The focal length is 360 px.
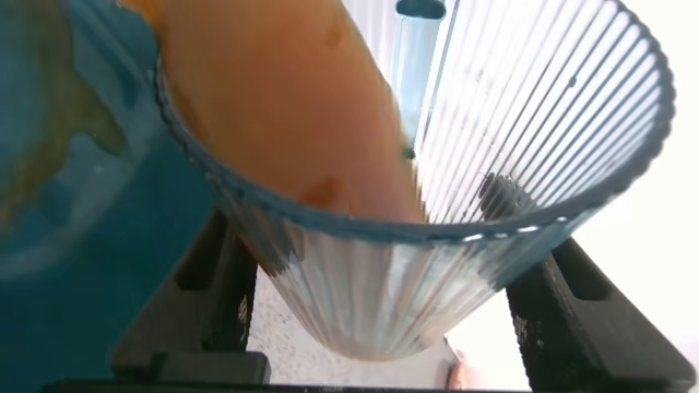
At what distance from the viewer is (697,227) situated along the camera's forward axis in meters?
0.539

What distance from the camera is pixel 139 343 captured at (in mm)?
67

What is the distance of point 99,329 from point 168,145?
0.105 m

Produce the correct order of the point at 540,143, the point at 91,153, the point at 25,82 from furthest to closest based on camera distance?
the point at 91,153 → the point at 25,82 → the point at 540,143

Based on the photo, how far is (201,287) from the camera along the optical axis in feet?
0.265

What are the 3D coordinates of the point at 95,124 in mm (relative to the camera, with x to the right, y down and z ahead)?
(-133, -40, 185)

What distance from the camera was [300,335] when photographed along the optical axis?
14.02 inches

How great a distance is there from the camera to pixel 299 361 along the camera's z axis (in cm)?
35.4

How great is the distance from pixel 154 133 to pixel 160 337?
17.2 cm

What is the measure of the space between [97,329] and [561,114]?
22.5 centimetres

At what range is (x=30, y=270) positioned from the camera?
0.162 metres

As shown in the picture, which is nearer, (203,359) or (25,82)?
(203,359)

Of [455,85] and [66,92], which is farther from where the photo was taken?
[66,92]

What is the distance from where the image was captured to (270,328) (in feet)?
1.037

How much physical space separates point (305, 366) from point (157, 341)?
32.6 centimetres

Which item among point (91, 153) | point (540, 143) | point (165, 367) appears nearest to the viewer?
point (165, 367)

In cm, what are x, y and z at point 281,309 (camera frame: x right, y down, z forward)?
(-6.1, 10.2, 33.1)

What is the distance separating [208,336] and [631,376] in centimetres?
8.0

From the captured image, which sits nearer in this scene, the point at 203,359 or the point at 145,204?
the point at 203,359

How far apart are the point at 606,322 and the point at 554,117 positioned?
0.057 m

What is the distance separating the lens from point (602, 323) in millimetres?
72

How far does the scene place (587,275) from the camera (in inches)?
3.25

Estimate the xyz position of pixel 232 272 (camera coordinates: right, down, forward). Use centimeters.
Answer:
(-2.8, 1.7, 8.5)
